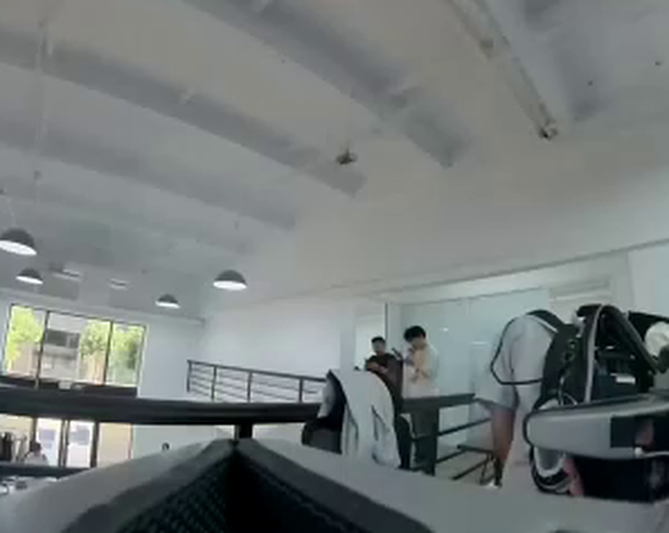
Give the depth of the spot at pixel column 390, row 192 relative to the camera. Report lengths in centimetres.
496.6 cm
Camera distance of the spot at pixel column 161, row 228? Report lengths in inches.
215.5 in
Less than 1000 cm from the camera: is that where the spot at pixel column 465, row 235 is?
yes
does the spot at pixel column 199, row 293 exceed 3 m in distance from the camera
yes
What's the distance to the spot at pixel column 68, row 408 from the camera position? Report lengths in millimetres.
709 mm
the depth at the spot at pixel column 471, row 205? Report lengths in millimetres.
4173 mm
